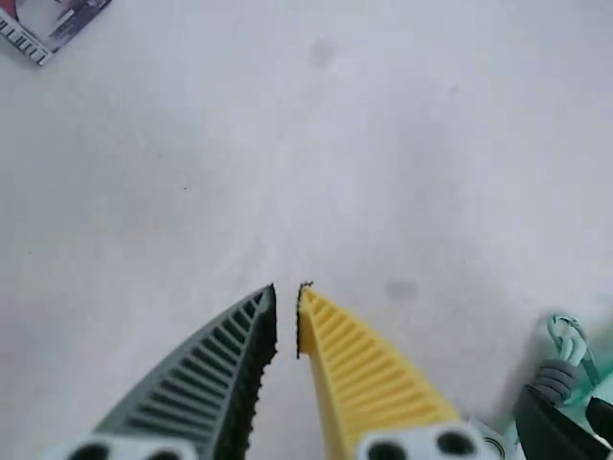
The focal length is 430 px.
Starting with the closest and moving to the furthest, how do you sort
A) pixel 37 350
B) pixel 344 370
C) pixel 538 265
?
pixel 344 370
pixel 37 350
pixel 538 265

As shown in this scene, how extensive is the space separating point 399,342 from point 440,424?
0.12 m

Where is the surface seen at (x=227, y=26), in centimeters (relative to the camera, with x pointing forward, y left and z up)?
(20.1, 3.2, 9.1)

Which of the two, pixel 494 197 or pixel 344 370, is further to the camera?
pixel 494 197

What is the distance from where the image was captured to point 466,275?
8.63 inches

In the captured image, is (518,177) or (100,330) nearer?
(100,330)

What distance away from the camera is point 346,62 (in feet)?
0.70

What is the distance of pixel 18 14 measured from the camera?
17.3 cm

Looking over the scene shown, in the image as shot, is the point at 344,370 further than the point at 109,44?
No

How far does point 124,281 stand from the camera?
174 mm

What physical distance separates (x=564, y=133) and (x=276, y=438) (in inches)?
8.81

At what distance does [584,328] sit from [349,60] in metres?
0.18

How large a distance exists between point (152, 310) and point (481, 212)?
0.550ft

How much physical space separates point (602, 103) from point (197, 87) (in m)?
0.23

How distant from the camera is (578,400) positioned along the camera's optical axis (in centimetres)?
21.0

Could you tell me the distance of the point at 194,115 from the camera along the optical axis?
191 millimetres

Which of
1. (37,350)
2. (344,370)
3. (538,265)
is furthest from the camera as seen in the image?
(538,265)

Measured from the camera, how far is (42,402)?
6.36 inches

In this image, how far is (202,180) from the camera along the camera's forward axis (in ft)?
0.62

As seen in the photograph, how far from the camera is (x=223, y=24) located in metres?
0.20

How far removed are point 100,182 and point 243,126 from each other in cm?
6.5

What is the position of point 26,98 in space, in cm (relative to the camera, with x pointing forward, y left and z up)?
(17.5, 10.8, 5.0)

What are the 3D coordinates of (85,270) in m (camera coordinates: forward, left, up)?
(0.172, 0.083, -0.018)
